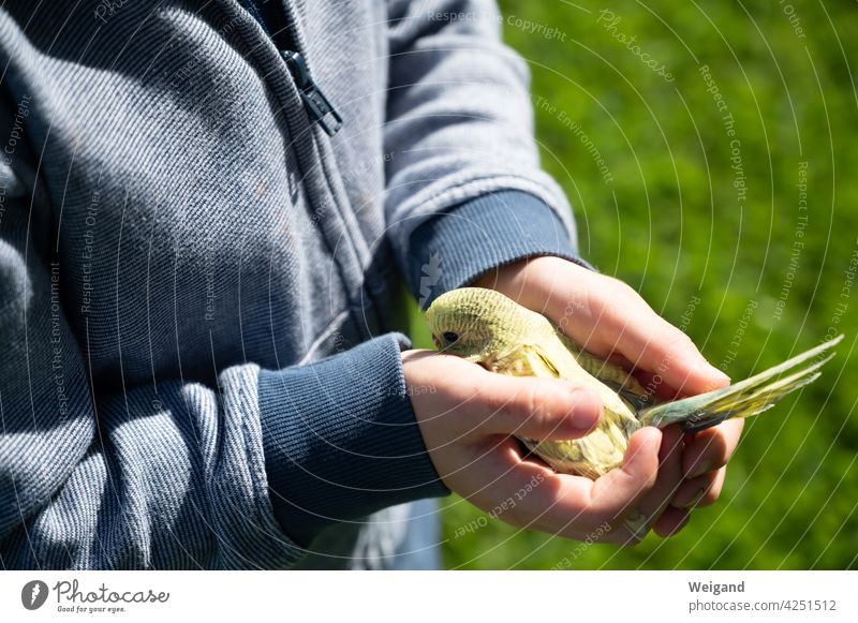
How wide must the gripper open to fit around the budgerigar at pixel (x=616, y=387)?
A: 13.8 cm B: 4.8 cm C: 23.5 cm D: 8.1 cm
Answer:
B
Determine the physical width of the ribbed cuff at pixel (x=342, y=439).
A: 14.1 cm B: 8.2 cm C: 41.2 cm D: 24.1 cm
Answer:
B
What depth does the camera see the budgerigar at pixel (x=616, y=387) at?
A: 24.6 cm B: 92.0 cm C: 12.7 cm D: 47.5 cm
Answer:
D
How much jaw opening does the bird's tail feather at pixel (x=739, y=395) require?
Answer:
1.3 cm
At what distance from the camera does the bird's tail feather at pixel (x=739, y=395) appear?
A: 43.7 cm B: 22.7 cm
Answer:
A
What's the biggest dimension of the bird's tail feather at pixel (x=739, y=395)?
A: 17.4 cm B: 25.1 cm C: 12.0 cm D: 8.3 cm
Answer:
D
